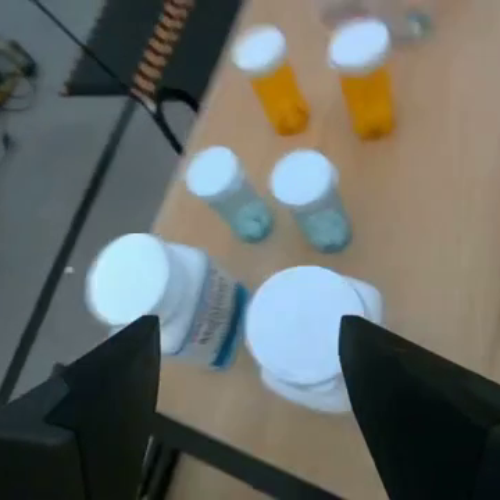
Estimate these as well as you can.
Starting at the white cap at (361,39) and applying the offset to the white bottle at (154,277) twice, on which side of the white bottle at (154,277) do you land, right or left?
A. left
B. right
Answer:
A. left
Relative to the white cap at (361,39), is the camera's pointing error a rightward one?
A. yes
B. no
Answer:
B. no
